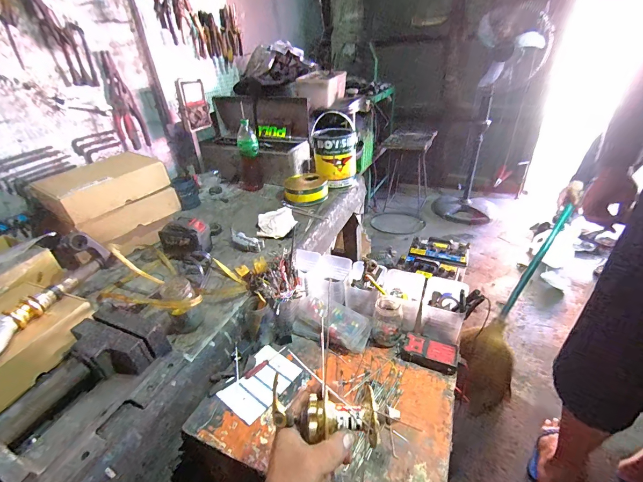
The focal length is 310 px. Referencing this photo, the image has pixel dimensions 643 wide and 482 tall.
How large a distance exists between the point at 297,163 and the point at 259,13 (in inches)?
38.01

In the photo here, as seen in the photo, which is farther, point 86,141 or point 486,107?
point 486,107

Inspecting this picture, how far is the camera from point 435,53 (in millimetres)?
2061

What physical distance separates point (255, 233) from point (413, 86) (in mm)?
1862

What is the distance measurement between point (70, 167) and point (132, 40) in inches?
18.78

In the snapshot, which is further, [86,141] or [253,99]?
[253,99]

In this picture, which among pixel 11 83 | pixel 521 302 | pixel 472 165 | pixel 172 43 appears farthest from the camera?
pixel 472 165

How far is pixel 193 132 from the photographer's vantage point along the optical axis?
3.900 feet

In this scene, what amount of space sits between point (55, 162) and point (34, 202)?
0.132m

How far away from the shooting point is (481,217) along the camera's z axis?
2.032m

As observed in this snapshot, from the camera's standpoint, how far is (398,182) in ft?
7.405

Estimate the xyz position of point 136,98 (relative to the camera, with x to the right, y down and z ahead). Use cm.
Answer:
(-64.1, -49.5, 106.9)

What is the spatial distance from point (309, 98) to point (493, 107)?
1177mm

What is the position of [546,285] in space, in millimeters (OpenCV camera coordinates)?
(1099, 217, 1502)

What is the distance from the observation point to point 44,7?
76.5 cm

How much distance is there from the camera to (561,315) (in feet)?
4.252

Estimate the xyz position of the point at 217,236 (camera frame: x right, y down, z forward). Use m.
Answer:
(-0.331, -0.013, 0.979)

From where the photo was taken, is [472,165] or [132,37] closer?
[132,37]

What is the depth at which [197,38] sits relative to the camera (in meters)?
1.239

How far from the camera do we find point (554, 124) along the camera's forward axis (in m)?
2.013

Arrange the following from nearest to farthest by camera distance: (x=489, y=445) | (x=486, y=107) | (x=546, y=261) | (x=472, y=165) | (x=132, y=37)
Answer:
(x=489, y=445), (x=132, y=37), (x=546, y=261), (x=486, y=107), (x=472, y=165)

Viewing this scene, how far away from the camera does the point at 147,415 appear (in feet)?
1.662

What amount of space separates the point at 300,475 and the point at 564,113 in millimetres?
2505
